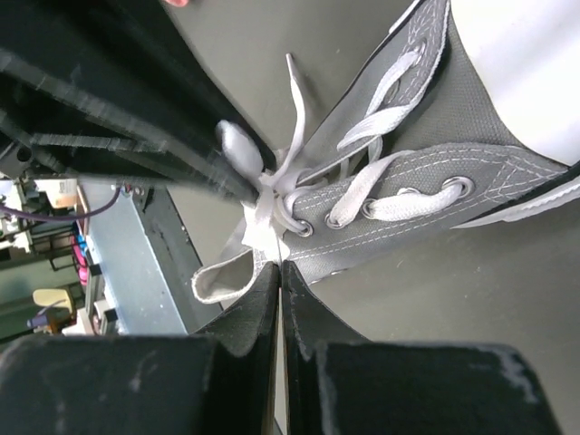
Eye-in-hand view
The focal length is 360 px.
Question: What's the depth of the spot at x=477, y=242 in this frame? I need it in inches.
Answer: 6.3

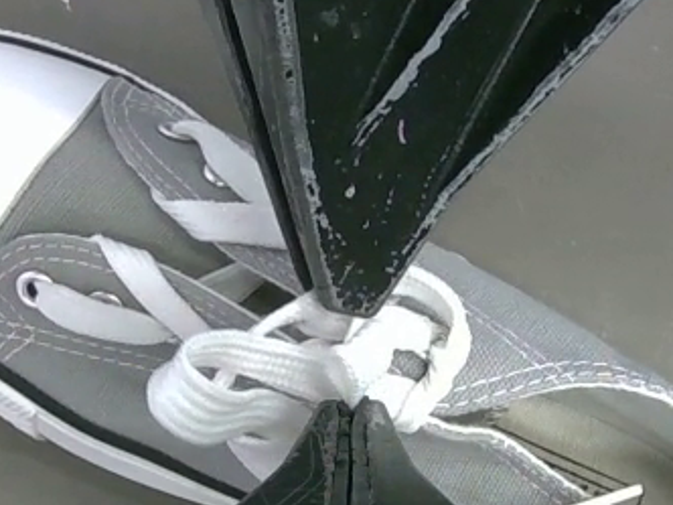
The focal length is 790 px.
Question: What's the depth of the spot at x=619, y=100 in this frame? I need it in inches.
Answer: 10.4

